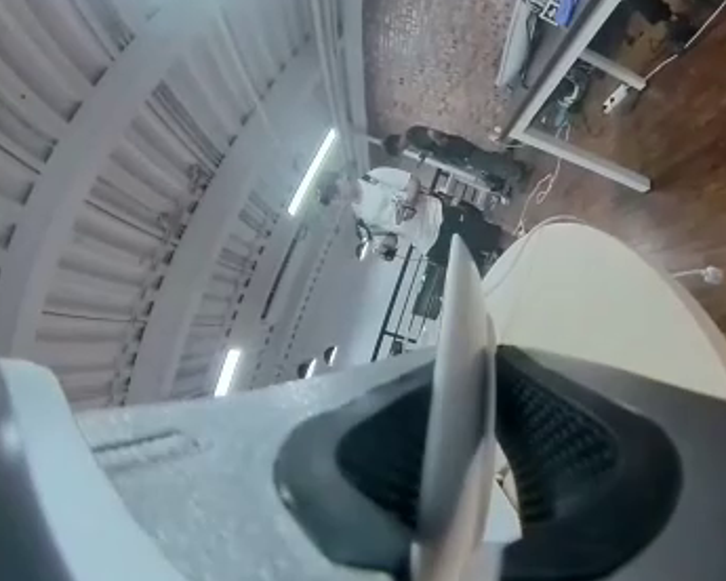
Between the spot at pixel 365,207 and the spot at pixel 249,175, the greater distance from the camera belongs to the spot at pixel 249,175.
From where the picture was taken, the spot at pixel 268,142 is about ten feet away.
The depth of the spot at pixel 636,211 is three feet.
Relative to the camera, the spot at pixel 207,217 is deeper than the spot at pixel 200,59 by three feet.
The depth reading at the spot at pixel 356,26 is nine feet.
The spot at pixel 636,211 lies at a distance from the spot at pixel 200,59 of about ten feet.
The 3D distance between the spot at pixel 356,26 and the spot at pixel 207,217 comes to eight feet.
